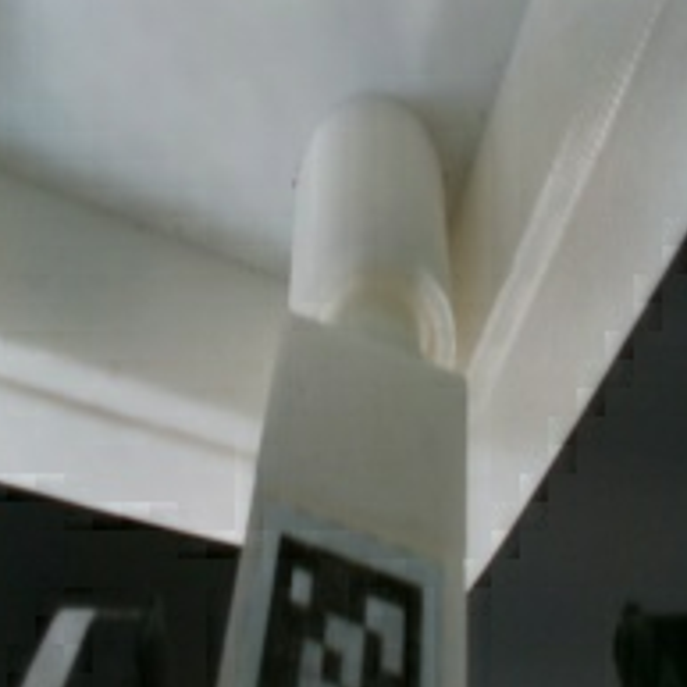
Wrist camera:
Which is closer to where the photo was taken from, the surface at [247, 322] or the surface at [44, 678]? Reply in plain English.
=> I'd say the surface at [44, 678].
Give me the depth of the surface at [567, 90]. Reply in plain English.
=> Roughly 8.8cm from the viewpoint.
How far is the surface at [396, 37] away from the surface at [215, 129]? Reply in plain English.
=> Around 3.9cm.
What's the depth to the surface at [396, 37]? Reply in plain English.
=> Looks like 10.9cm.
